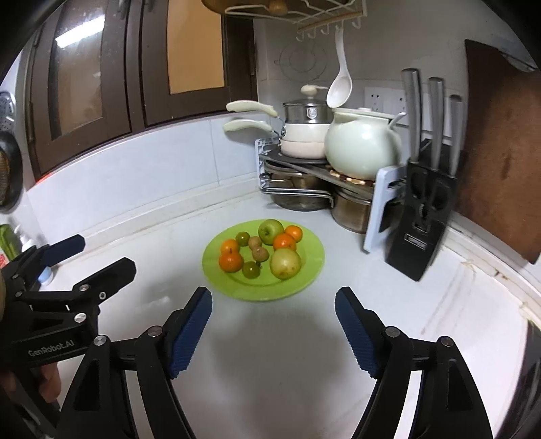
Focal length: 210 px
the point at 232,179 vs the point at 125,279 closest	point at 125,279
camera range to the point at 199,203 (cm)	56
estimated depth of the point at 101,248 (cm)	42
measured depth of the point at 359,248 (cm)	39
farthest of the point at 322,296 and the point at 335,189	point at 335,189
